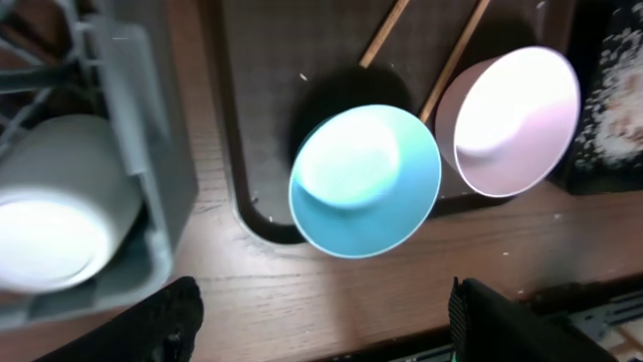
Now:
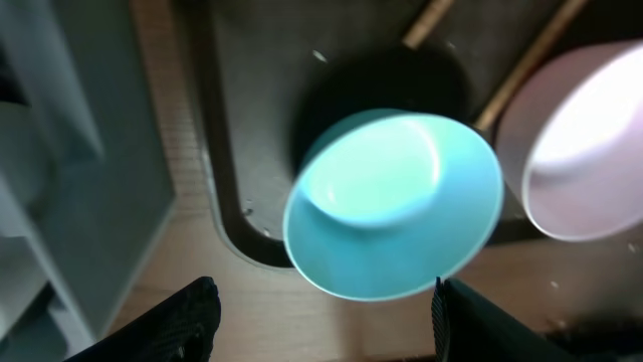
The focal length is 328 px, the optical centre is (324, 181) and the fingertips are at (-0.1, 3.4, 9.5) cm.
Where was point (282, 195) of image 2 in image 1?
[283, 185]
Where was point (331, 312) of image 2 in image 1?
[328, 292]
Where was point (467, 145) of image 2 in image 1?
[411, 129]
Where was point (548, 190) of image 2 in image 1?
[481, 168]
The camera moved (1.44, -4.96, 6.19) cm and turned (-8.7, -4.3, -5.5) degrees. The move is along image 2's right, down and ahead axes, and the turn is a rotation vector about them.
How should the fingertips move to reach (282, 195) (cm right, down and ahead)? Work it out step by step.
Match in image 1: (283, 185)
Lens distortion: small
Corrected for the turn = (283, 185) rotated by (8.7, 4.3, 5.5) degrees = (310, 132)
Parallax in y = 132 − 195 = -63 px
Pixels from centre = 132 − 181 = -49 px
Depth = (focal length × move down − pixels from centre × move ahead) ÷ parallax = (328 × (-4.96) − (-49) × 6.19) ÷ (-63) = (-1626.88 − (-303.31)) ÷ (-63) = -1323.57 ÷ (-63) = 21.0 cm
Right of the camera = (x − centre x) × depth ÷ focal length = (282 − 324) × 21.0 ÷ 328 = -2.7 cm
Down from the camera = (y − centre y) × depth ÷ focal length = (195 − 181) × 21.0 ÷ 328 = 0.9 cm
From the fingertips = (right, down, depth) − fingertips = (-2.7, 0.9, 21.0) − (-0.1, 3.4, 9.5) = (-2.6, -2.5, 11.5) cm
If I closed now, would that point be between the fingertips? no
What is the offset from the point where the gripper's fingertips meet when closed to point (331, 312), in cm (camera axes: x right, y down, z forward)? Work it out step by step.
Match in image 1: (328, 292)
Lens distortion: small
Corrected for the turn = (328, 292) rotated by (8.7, 4.3, 5.5) degrees = (344, 240)
Parallax in y = 240 − 312 = -72 px
Pixels from centre = 240 − 181 = 59 px
Depth = (focal length × move down − pixels from centre × move ahead) ÷ parallax = (328 × (-4.96) − 59 × 6.19) ÷ (-72) = (-1626.88 − 365.21) ÷ (-72) = -1992.09 ÷ (-72) = 27.7 cm
Right of the camera = (x − centre x) × depth ÷ focal length = (331 − 324) × 27.7 ÷ 328 = 0.6 cm
Down from the camera = (y − centre y) × depth ÷ focal length = (312 − 181) × 27.7 ÷ 328 = 11.1 cm
From the fingertips = (right, down, depth) − fingertips = (0.6, 11.1, 27.7) − (-0.1, 3.4, 9.5) = (0.7, 7.7, 18.2) cm
If I closed now, would that point be between the fingertips? no
